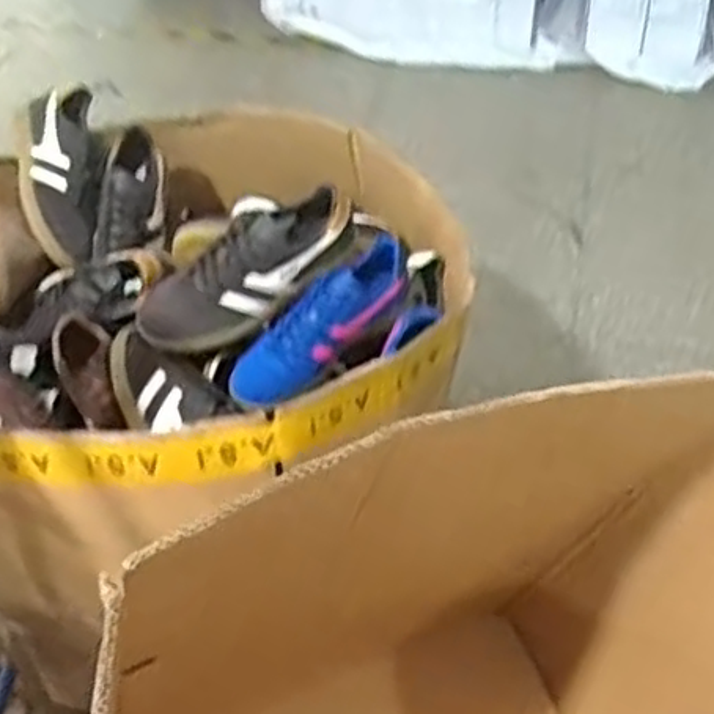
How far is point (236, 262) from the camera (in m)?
1.09
